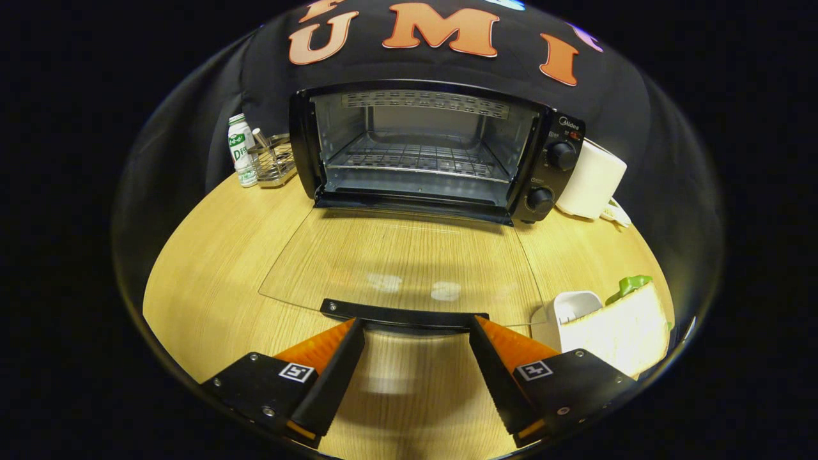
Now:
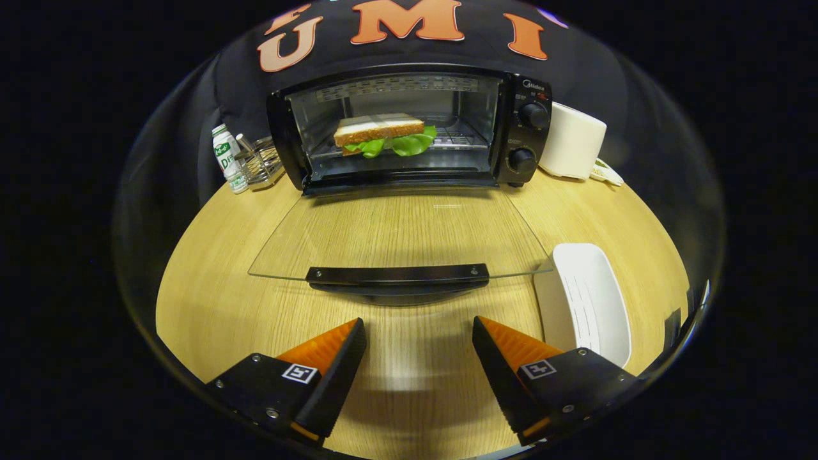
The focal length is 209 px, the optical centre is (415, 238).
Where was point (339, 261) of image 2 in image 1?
[346, 283]
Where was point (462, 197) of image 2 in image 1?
[474, 229]
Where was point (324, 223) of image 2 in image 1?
[333, 239]
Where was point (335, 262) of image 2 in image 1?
[342, 286]
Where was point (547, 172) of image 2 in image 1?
[560, 209]
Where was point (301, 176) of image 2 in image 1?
[315, 185]
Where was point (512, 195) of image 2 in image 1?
[522, 232]
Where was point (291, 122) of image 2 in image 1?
[312, 127]
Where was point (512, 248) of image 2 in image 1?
[516, 287]
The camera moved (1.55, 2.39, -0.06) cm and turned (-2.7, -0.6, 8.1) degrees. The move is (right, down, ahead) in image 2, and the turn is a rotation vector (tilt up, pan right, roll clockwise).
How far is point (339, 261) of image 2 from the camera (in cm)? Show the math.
In image 1: (346, 283)
Lens distortion: too large to triangulate
Estimated depth ≈ 19.9 cm
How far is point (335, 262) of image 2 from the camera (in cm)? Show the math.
In image 1: (342, 286)
Lens distortion: too large to triangulate
Estimated depth ≈ 19.7 cm
